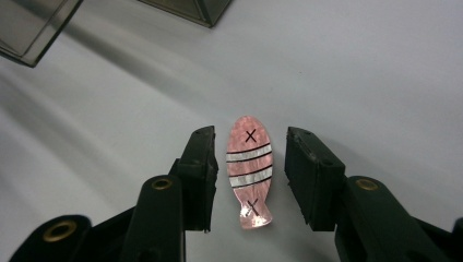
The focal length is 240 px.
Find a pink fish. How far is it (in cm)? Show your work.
Location: (249, 159)
Edge pixels: (249, 116), (249, 228)
Span in pixels = 228 - 116 = 112 px
Actual span ≈ 5.6 cm
Depth = focal length × actual span / span in pixels = 240 × 5.6 / 112 = 12.0 cm
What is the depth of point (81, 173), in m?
0.143
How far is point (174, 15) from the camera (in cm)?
16.3
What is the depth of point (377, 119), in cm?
11.5
